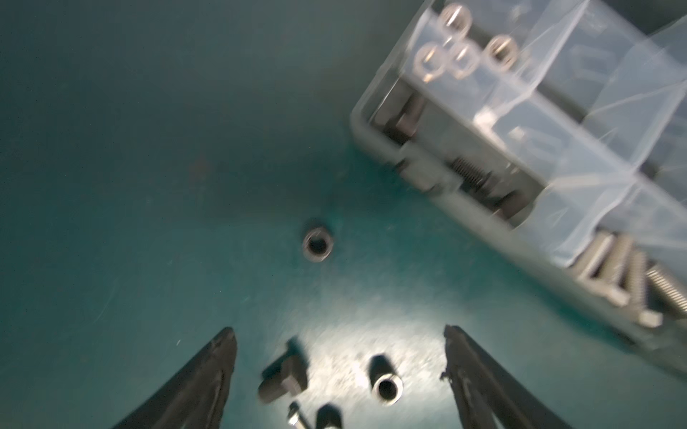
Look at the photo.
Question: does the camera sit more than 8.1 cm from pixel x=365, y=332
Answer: Yep.

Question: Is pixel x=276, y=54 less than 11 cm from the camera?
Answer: Nope.

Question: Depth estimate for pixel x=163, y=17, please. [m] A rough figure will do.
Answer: 0.18 m.

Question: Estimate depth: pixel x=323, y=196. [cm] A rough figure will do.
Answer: 18 cm.

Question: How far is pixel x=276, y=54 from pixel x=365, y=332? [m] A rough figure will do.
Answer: 0.21 m.

